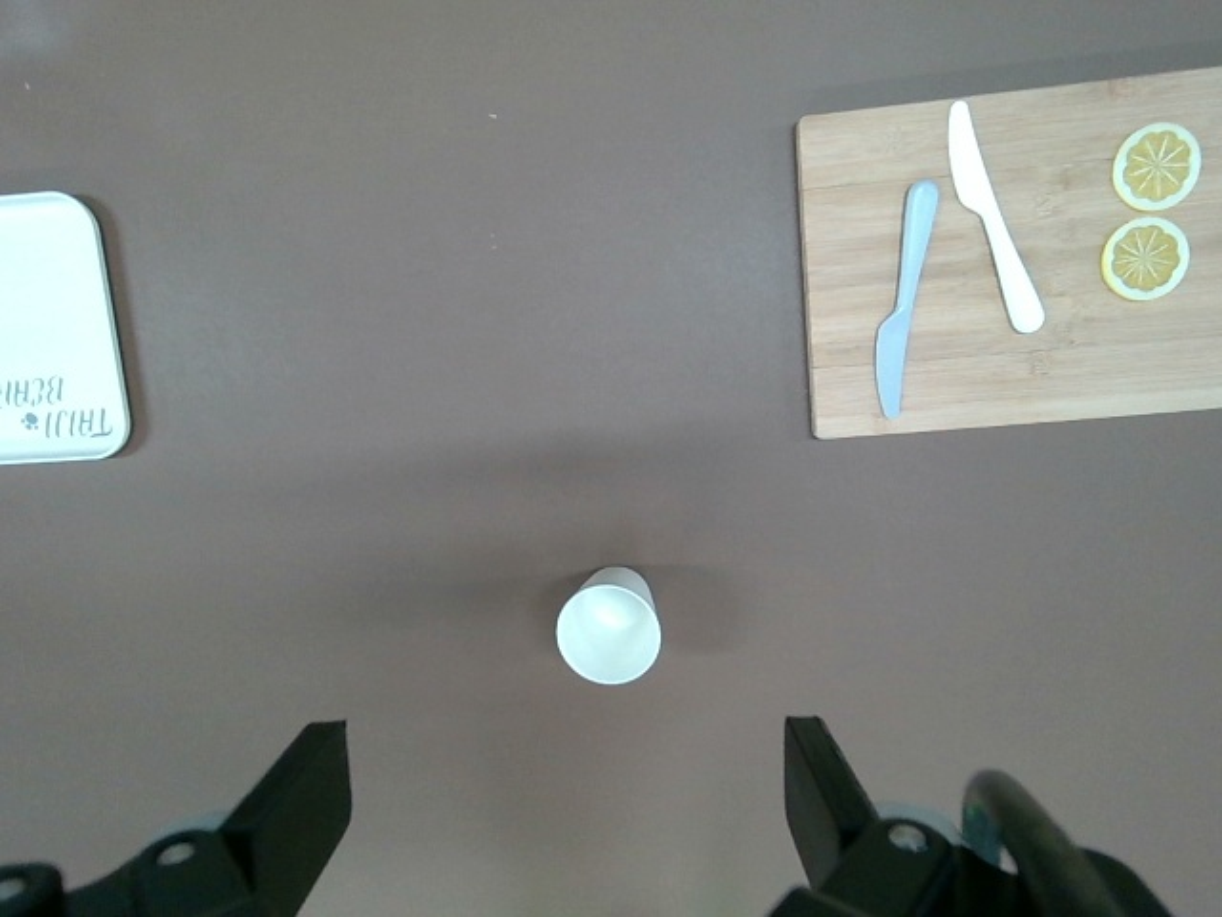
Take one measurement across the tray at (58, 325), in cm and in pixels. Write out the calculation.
Physical span: about 22.2 cm
Opposite edges: (66, 193), (66, 461)
Apparent span = 461 - 193 = 268 px
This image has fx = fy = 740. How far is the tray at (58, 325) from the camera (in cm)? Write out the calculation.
Depth = focal length * physical span / apparent span = 740 * 22.2 / 268 = 61.3 cm
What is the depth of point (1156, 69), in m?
0.531
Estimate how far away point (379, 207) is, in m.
0.588
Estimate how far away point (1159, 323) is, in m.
0.548
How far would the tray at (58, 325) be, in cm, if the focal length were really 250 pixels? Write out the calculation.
Depth = focal length * physical span / apparent span = 250 * 22.2 / 268 = 20.7 cm
